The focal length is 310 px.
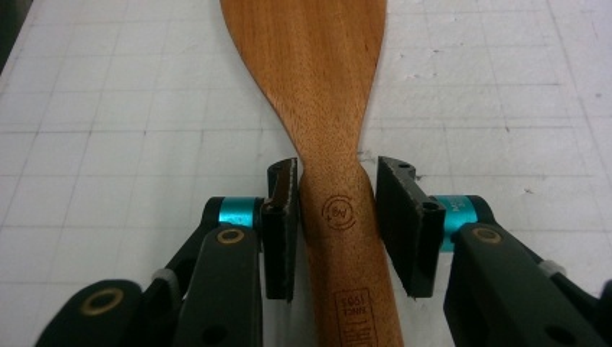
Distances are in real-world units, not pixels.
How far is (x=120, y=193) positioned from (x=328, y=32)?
0.329ft

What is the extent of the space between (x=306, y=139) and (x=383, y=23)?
0.071m

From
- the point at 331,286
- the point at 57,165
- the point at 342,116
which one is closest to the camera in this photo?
the point at 331,286

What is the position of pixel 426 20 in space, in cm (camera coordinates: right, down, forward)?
(5.4, -6.8, 14.0)

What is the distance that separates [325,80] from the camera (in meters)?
0.109

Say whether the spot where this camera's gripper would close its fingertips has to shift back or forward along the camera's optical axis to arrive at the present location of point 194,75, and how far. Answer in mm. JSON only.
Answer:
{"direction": "forward", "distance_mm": 24}

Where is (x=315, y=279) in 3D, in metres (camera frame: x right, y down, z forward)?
(0.003, 0.029, 0.086)

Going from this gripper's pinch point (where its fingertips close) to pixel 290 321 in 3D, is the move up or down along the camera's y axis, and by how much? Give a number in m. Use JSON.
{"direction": "down", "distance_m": 0.041}

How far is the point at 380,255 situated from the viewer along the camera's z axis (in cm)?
8.6

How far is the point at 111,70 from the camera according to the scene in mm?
140

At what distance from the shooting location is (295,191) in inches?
3.33

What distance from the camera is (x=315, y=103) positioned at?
0.106m

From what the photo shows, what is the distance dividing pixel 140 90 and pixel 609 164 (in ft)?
0.607

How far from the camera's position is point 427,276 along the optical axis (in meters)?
0.070

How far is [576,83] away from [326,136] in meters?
0.107

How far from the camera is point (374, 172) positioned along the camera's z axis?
0.108 m

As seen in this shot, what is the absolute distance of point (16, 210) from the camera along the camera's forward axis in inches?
4.67

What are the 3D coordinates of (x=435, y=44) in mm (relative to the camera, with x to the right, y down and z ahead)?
(56, -56, 135)

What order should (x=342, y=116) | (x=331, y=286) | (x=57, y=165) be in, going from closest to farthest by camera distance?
(x=331, y=286)
(x=342, y=116)
(x=57, y=165)

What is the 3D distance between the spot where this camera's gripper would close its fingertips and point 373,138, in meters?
0.027

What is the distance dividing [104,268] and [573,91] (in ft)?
0.619

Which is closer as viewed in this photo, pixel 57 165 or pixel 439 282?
pixel 439 282

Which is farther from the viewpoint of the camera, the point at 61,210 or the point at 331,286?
the point at 61,210

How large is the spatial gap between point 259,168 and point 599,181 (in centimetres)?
12.2

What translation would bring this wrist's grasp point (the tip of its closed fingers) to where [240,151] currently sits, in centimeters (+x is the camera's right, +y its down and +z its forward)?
(-3.4, -1.5, 0.9)

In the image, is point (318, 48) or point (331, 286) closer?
point (331, 286)

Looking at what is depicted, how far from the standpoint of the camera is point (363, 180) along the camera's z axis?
9.5cm
